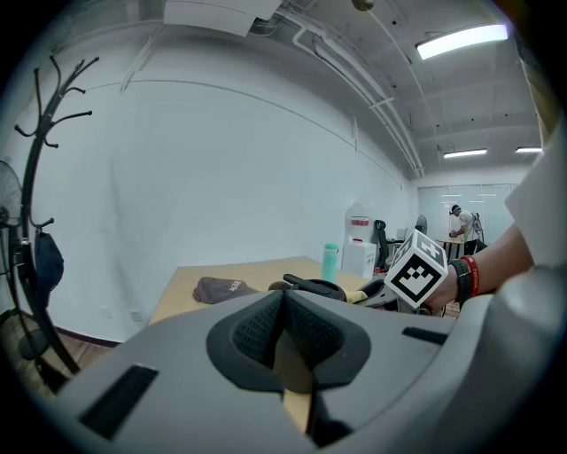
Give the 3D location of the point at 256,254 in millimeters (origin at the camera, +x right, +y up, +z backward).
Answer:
(-218, -238, -1025)

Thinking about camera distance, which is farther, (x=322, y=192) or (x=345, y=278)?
(x=322, y=192)

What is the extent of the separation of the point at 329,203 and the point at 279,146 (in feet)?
2.52

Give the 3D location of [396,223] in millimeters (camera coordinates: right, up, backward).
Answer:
(2627, 35, -2620)

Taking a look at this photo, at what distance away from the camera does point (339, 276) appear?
0.75 metres

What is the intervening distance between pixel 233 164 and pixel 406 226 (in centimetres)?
455.2

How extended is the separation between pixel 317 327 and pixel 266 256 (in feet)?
3.38

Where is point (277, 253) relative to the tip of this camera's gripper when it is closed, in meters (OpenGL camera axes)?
(-0.063, -0.189, -1.007)

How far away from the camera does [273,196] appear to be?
1.07 metres

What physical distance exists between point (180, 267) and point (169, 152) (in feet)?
2.57

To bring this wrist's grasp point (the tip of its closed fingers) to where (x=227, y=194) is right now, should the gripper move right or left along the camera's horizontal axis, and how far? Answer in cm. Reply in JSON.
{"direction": "left", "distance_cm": 41.1}

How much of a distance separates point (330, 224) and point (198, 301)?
134.3cm

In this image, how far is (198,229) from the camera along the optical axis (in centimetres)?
81.3

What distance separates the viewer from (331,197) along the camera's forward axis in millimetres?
1425

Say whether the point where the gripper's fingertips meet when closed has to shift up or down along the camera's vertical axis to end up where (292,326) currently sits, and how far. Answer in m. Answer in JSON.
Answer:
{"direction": "down", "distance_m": 0.028}

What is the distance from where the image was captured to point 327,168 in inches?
54.39

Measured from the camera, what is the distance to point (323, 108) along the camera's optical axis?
1.37m

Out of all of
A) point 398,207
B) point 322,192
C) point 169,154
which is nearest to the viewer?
point 169,154

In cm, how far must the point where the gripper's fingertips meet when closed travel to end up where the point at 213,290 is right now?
48.6

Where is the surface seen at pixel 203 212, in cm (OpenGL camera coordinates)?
(-54.4, 8.2, -82.4)

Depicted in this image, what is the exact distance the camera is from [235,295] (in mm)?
451

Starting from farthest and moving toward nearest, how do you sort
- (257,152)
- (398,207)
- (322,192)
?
(398,207) > (322,192) > (257,152)

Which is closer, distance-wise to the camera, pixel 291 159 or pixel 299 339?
pixel 299 339

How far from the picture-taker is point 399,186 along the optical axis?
272.0 centimetres

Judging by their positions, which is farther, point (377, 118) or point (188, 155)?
point (377, 118)

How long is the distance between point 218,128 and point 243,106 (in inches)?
12.53

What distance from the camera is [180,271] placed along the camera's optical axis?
69.5cm
